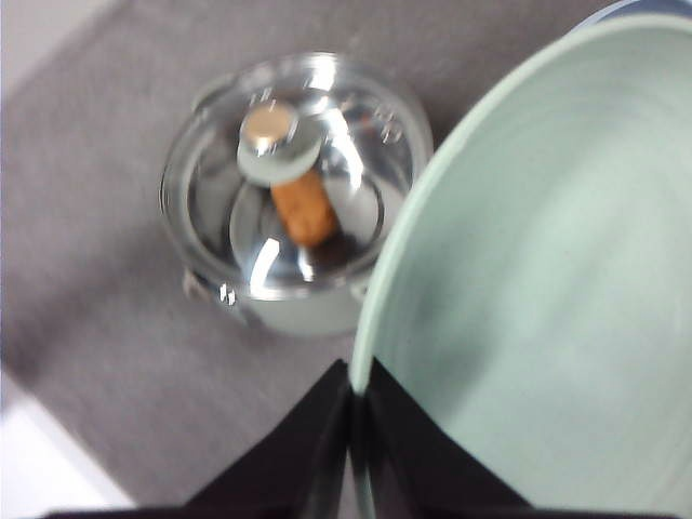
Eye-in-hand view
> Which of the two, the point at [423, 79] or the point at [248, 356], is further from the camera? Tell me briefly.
I think the point at [423, 79].
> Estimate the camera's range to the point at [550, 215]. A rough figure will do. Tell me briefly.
I'd estimate 16 cm.
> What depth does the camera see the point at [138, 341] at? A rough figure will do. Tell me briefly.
That's 53 cm.
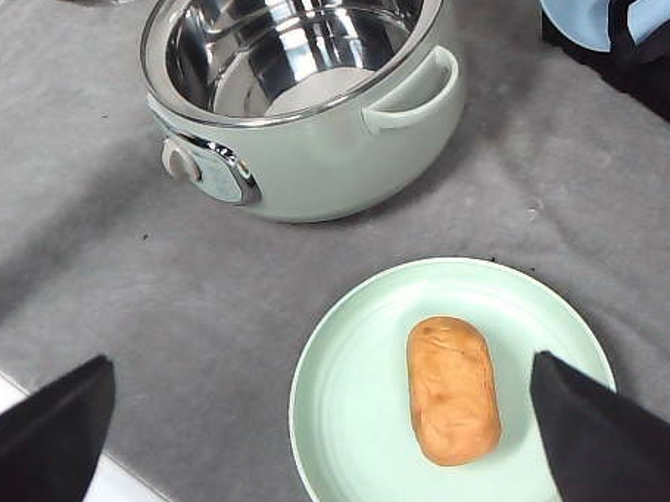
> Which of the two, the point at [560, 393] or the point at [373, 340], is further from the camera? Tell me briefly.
I think the point at [373, 340].
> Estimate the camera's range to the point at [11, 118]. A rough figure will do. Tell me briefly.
I'd estimate 72 cm.
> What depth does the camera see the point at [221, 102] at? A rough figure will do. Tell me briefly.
That's 55 cm.
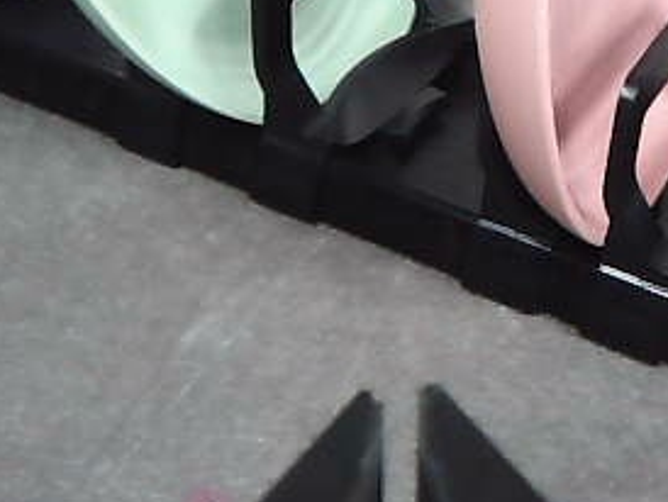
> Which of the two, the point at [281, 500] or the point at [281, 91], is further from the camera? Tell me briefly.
I think the point at [281, 91].
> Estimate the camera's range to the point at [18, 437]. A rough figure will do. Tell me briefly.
I'd estimate 27 cm.
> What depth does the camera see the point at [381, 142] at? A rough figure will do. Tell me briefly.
That's 36 cm.
